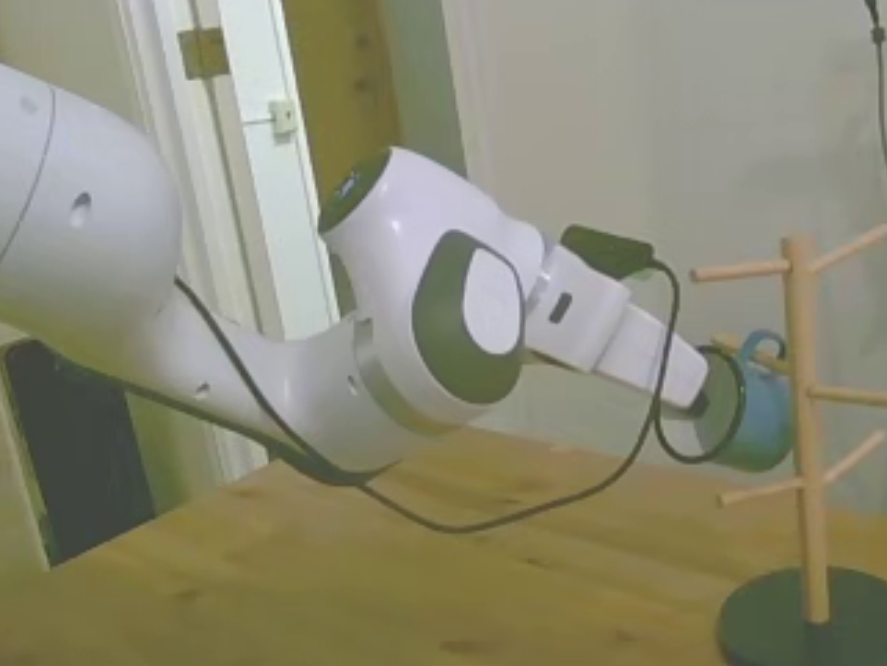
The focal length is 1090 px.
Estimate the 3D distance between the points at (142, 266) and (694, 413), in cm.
47.8
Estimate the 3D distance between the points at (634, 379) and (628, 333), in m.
0.031
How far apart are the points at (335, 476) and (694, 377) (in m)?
0.243
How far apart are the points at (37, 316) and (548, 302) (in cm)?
32.2
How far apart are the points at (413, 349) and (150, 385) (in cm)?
14.7
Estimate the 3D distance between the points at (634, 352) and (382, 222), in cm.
18.3
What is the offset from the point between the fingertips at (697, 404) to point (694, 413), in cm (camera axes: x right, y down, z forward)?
-0.4, 0.5, -1.0
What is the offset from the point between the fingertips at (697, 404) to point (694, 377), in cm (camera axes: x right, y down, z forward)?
-2.1, -3.4, -14.2
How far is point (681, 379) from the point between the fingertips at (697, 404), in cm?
15.4
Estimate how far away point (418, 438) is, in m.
0.654
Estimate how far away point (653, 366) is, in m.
0.709
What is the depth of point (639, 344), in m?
0.705
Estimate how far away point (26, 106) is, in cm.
47.1
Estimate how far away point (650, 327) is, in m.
0.707
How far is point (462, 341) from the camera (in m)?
0.616
